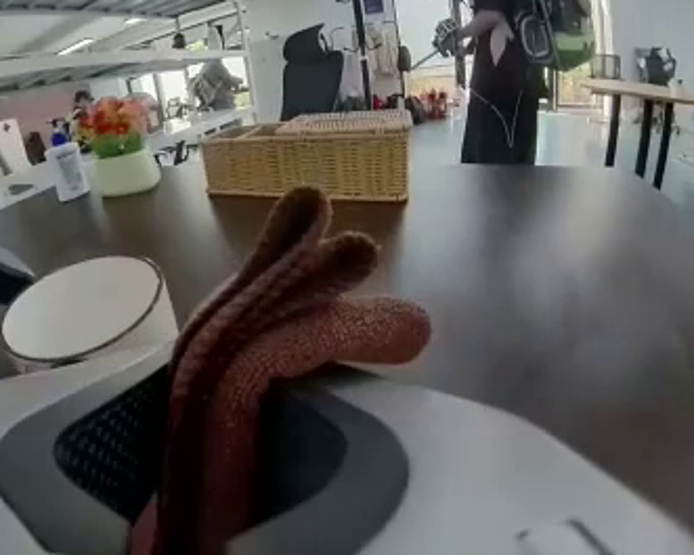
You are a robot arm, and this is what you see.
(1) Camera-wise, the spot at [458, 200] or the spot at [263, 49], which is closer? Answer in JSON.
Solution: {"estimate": "spot at [458, 200]"}
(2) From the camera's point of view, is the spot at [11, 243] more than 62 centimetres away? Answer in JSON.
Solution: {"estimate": false}
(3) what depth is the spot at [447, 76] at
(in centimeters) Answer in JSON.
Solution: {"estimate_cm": 467.4}
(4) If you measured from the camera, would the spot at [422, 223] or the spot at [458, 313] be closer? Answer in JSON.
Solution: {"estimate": "spot at [458, 313]"}
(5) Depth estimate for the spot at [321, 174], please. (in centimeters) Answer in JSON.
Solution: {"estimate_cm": 42.6}
